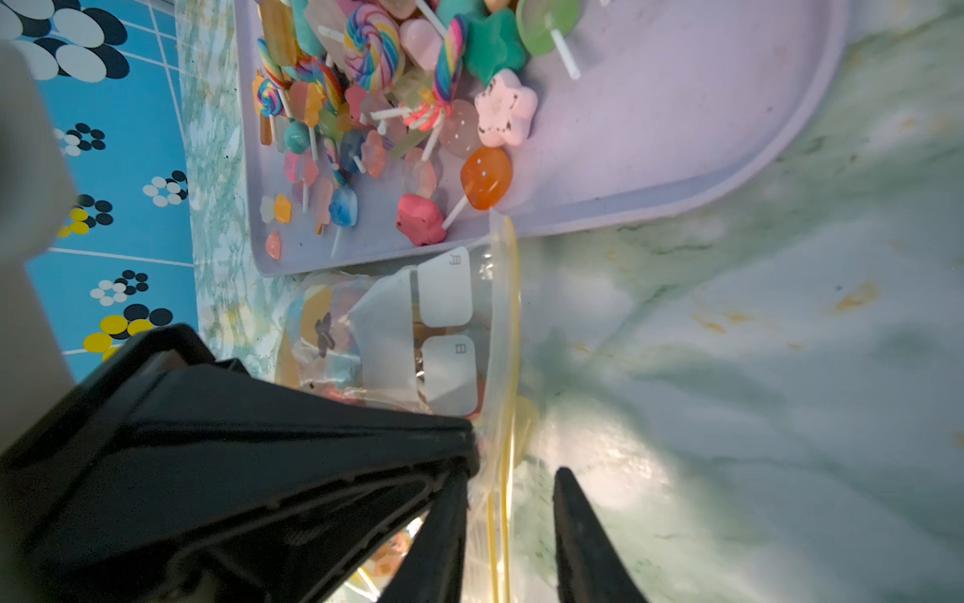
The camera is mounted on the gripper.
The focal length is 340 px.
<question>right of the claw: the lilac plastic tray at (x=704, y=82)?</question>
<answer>Yes.</answer>
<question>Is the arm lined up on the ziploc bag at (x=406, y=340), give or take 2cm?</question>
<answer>No.</answer>
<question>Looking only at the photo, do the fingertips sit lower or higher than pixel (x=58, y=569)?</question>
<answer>Higher.</answer>
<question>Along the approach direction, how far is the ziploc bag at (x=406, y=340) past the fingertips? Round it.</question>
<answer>4cm.</answer>
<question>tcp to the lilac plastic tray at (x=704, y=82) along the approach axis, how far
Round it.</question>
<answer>4cm.</answer>
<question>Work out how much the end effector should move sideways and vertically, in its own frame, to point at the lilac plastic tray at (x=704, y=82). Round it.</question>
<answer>Right 5cm; up 10cm.</answer>
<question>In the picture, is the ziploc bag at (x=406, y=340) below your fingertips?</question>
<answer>No.</answer>
